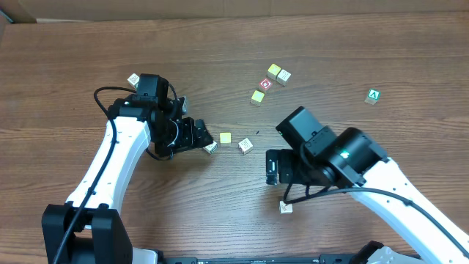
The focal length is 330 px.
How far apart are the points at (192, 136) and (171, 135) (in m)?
0.047
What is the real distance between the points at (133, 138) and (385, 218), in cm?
38.7
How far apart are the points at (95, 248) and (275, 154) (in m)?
0.358
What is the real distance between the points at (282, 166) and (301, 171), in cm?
4.6
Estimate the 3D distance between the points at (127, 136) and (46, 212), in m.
0.158
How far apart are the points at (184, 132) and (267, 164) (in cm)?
20.5
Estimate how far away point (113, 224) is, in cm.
41.9
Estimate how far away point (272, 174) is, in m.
0.648
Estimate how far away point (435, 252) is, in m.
0.405
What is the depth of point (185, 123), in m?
0.737
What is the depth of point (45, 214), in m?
0.419
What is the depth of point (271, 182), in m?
0.645
